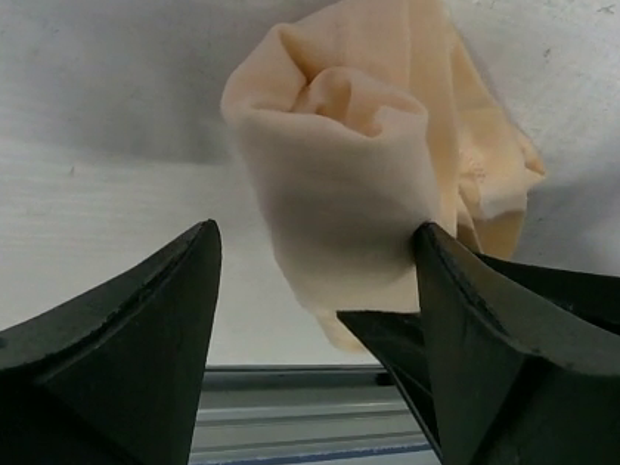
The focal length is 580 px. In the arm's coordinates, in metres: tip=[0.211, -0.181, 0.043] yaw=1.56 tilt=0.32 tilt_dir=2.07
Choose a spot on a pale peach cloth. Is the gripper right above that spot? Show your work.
Pale peach cloth: pixel (360, 111)
Spot straight below the gripper: (319, 232)
Offset right in the image ≈ 0.012 m
Offset up in the image ≈ 0.032 m
Image right, in the arm's axes = (cos(yaw), sin(yaw)) = (cos(1.56), sin(1.56)) = (0.011, 1.000)
Image up, in the arm's axes = (-sin(yaw), cos(yaw)) = (-1.000, 0.011)
Move = offset right * image right + offset up * image up = 0.012 * (0.011, 1.000) + 0.032 * (-1.000, 0.011) = (-0.032, 0.012) m
Target = tip + move = (0.211, -0.181) + (-0.032, 0.012) = (0.179, -0.169) m
Length of the move = sqrt((-0.032)^2 + 0.012^2) = 0.034 m
Lined up (within 0.02 m)? 0.034 >= 0.02, so no
